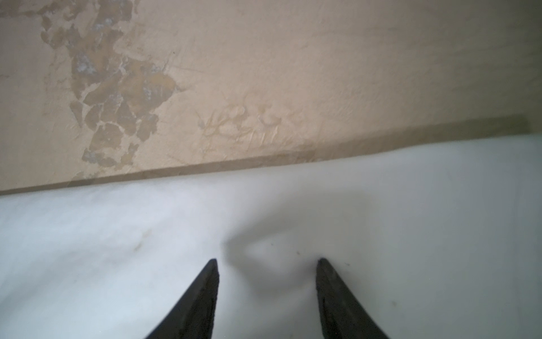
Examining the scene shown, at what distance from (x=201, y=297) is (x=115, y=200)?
9.8 cm

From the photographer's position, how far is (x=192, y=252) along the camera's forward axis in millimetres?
109

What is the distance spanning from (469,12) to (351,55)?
0.06 metres

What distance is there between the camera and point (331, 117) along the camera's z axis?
105 mm

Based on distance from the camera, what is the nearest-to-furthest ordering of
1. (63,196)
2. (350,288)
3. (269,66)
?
1. (350,288)
2. (269,66)
3. (63,196)

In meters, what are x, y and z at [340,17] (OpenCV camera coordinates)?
(0.041, -0.080, 0.109)

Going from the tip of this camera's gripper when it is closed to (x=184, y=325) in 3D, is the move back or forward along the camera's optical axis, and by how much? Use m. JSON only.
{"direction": "back", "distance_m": 0.035}

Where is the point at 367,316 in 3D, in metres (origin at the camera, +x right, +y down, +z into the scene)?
(0.033, 0.046, 0.063)

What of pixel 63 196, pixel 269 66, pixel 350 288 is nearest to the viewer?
pixel 350 288

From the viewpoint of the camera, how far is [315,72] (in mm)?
109

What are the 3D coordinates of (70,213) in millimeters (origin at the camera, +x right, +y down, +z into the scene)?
(-140, 30, 134)

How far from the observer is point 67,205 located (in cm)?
13.6

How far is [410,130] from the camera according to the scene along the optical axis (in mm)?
95

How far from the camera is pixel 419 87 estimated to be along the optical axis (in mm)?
96

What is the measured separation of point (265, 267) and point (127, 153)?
0.12 meters

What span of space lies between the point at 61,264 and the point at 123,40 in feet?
0.50

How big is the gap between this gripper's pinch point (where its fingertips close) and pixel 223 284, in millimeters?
26

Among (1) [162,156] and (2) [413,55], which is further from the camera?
(1) [162,156]

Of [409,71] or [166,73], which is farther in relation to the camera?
[166,73]

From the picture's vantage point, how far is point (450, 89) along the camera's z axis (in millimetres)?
93

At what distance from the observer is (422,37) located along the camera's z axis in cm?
9.8

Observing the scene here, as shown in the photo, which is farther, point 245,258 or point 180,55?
point 180,55

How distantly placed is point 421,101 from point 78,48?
25.1cm

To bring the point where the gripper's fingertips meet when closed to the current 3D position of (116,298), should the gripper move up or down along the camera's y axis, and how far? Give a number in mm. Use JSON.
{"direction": "down", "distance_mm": 19}

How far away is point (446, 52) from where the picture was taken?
95mm

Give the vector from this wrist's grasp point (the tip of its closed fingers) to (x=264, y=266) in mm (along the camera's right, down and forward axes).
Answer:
(-1, -1, 6)

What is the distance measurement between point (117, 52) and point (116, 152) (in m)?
0.07
